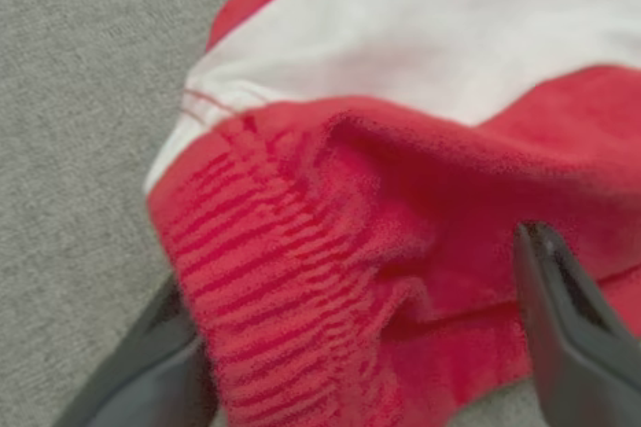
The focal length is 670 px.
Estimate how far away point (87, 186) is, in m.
0.15
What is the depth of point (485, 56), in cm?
11.0
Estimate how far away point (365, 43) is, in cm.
10.3
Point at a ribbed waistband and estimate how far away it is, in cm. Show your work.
Location: (279, 341)
Endpoints: (199, 325), (361, 276)
Size in the image = sqrt((361 - 199)^2 + (325 - 276)^2) = 169 px
Real size ≈ 2.2 cm
Depth = focal length * real size / size in the image = 670 * 2.2 / 169 = 8.7 cm
